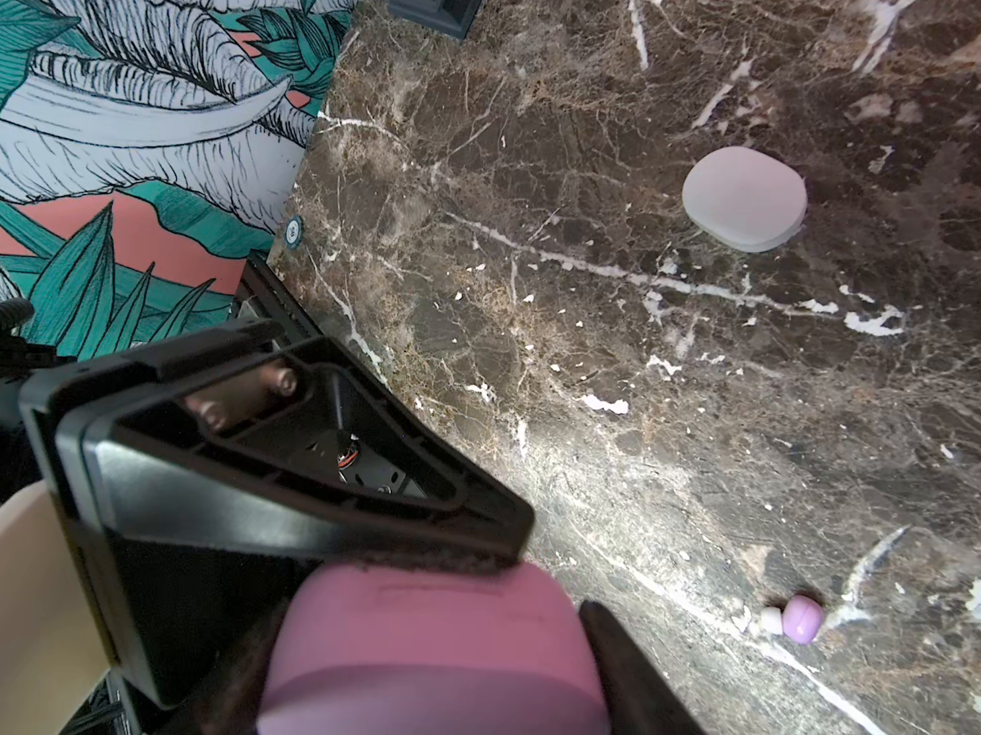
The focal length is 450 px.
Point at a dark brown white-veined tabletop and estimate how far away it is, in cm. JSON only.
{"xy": [691, 386], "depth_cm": 27.0}
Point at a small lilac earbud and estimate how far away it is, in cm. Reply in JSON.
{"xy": [800, 617], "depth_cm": 22.2}
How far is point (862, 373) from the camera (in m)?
0.221
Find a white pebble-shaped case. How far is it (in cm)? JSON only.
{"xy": [744, 198], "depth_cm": 23.5}
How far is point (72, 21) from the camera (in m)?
0.415
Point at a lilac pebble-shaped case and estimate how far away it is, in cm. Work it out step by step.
Location: (437, 654)
Opposite edges: (271, 658), (593, 658)
Span in pixels = 593 - 271 = 322 px
Actual span ~ 5.2 cm
Depth = focal length * actual span / span in pixels = 450 * 5.2 / 322 = 7.3 cm
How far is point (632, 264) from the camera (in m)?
0.295
